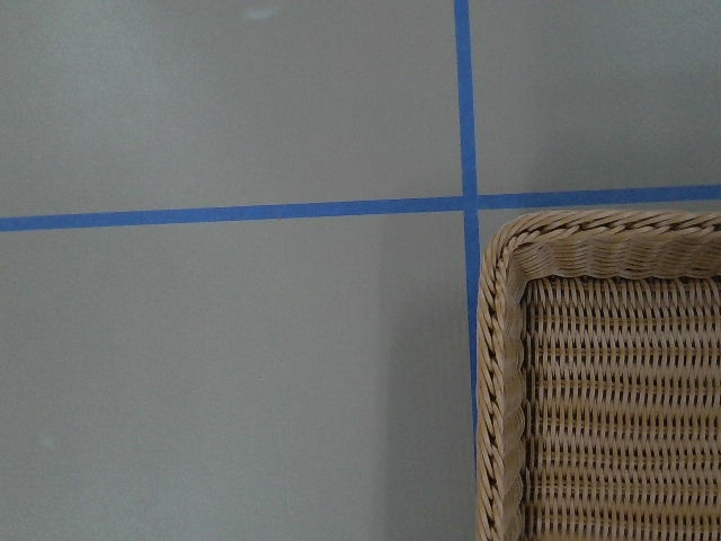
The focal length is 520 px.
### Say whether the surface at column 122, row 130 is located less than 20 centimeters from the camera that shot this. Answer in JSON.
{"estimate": false}

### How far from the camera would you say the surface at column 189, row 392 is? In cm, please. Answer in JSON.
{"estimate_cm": 37.9}

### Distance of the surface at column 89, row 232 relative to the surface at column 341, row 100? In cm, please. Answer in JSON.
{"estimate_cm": 21.1}

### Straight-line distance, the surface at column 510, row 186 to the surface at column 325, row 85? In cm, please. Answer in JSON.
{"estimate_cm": 15.3}

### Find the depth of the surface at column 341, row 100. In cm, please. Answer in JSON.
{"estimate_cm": 38.0}

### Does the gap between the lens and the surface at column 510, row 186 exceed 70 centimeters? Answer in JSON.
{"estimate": false}

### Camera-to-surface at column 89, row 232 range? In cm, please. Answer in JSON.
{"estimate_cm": 38.9}

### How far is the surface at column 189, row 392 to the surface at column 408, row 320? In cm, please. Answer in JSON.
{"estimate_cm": 16.6}

